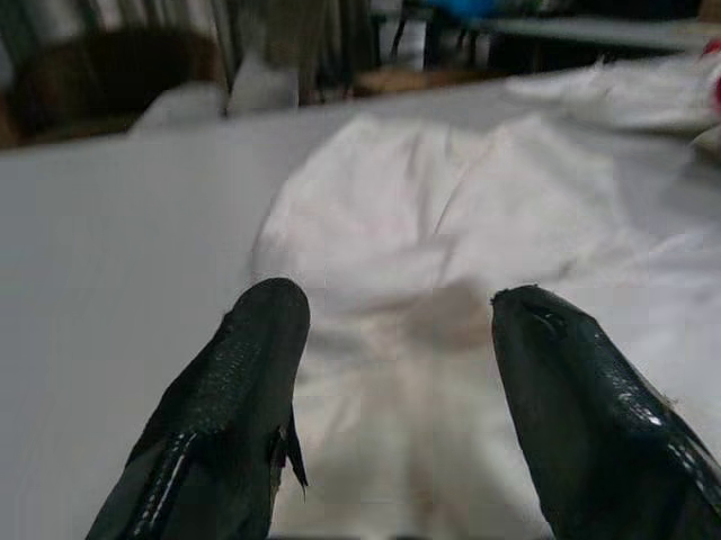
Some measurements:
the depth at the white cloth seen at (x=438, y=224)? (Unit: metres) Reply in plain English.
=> The white cloth seen at (x=438, y=224) sits 0.315 m from the camera.
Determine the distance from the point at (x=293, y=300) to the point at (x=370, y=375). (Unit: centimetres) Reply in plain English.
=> Measured point to point, the point at (x=293, y=300) and the point at (x=370, y=375) are 8.7 cm apart.
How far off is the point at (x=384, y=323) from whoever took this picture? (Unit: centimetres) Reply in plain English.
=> The depth of the point at (x=384, y=323) is 19.4 cm.
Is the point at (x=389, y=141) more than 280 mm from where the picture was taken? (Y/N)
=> Y
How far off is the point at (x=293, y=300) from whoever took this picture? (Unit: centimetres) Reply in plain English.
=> The point at (x=293, y=300) has a depth from the camera of 9.4 cm.
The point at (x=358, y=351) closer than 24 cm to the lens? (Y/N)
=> Y
